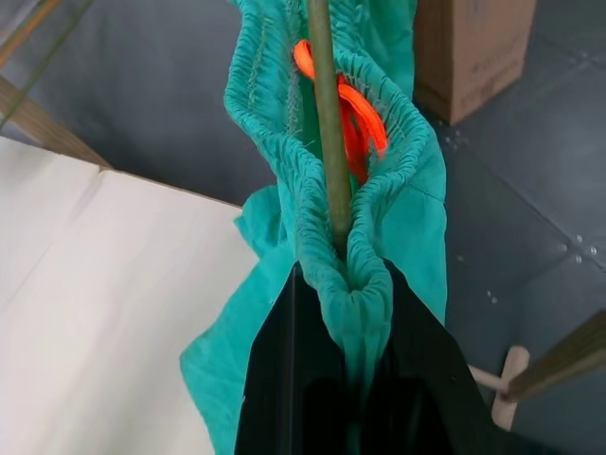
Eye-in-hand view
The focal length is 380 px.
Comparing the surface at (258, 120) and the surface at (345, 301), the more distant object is the surface at (258, 120).
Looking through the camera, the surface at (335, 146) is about 83 mm away.
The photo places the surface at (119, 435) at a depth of 302 mm.
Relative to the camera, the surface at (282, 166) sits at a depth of 95 mm.
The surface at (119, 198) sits 446 mm from the camera.
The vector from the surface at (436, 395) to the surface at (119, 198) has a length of 460 mm.
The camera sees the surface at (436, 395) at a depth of 56 mm.
